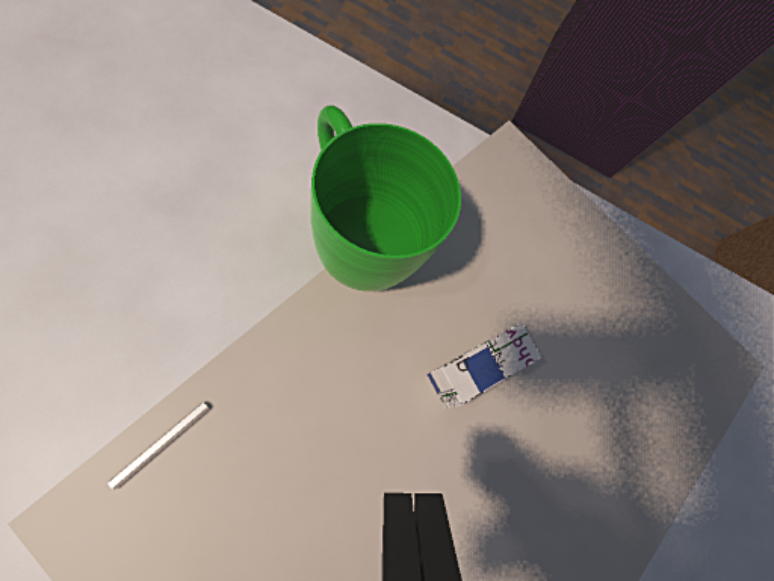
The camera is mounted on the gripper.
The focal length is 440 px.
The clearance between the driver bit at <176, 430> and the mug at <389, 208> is 0.097 meters.
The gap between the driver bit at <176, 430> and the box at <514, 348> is 0.121 meters.
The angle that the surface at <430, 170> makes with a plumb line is 1°.
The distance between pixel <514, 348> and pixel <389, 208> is 0.119 meters.
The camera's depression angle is 69°.
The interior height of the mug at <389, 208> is 0.066 meters.
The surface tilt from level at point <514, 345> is 0°.
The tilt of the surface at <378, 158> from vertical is 2°.
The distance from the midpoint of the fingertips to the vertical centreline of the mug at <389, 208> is 0.141 meters.
